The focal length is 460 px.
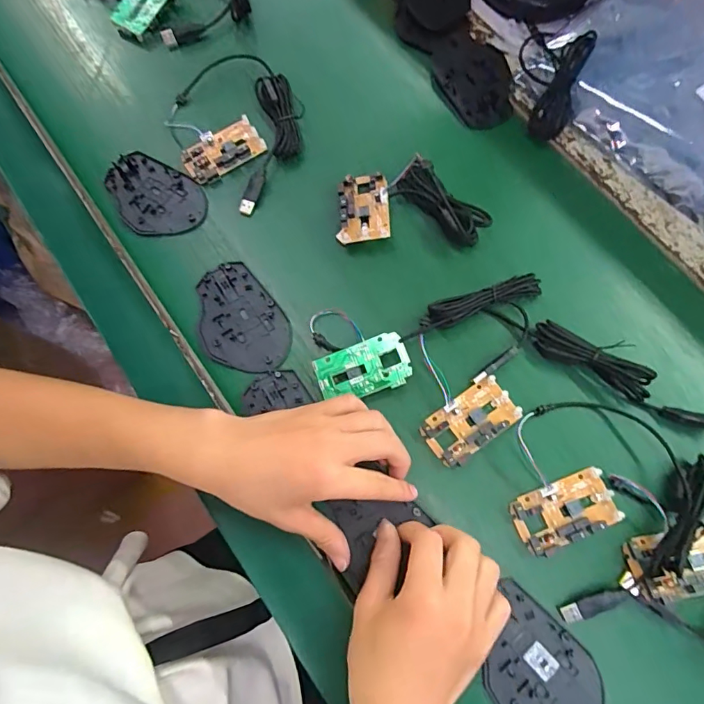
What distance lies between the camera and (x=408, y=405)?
0.394m

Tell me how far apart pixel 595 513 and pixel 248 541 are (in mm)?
273

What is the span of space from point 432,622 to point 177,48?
0.624 m

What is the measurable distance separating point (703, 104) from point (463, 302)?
28.8 cm

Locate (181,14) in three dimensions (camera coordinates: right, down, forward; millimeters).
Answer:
(-199, -392, 553)

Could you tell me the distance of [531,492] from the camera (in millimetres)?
359

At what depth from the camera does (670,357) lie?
15.33 inches

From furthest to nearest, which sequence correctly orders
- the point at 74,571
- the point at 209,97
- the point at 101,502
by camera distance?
the point at 101,502 → the point at 209,97 → the point at 74,571

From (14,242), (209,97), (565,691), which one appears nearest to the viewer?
(565,691)

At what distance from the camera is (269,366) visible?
403mm

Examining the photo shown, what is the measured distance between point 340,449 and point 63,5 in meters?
0.658

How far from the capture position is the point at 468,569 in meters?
0.303

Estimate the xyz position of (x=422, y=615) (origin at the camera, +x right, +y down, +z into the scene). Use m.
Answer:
(0.043, 0.161, 0.273)

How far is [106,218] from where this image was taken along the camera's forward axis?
0.467 metres

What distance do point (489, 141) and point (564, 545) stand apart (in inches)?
15.24

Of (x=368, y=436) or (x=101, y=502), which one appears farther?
(x=101, y=502)

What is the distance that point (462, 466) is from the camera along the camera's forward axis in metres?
0.372

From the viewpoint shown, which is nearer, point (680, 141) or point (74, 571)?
point (74, 571)

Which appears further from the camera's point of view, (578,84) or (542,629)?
(578,84)

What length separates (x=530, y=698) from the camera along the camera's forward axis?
315 millimetres

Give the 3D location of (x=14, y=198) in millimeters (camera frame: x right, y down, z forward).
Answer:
(-927, -419, 1299)

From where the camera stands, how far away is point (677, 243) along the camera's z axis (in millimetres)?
422

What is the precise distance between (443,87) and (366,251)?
207mm
